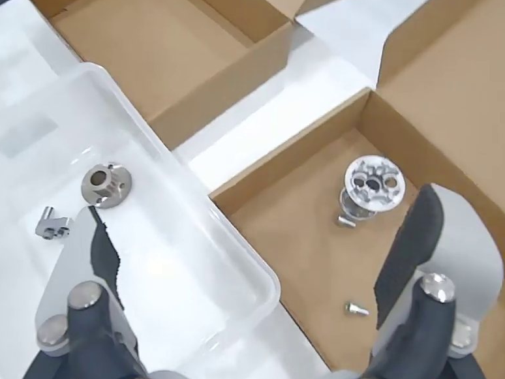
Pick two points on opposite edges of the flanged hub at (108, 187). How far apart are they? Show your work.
True span ≈ 4.9 cm
Endpoints: (90, 169), (122, 201)
Span in pixels = √((122 − 90)² + (201 − 169)²) = 45 px
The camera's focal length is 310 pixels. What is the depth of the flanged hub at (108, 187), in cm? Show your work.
Depth = focal length × true span / span in pixels = 310 × 4.9 / 45 = 33.8 cm
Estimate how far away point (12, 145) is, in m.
0.317
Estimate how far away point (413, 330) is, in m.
0.069
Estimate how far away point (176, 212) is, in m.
0.345
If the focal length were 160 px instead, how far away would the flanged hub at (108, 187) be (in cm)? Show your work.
Depth = focal length × true span / span in pixels = 160 × 4.9 / 45 = 17.4 cm
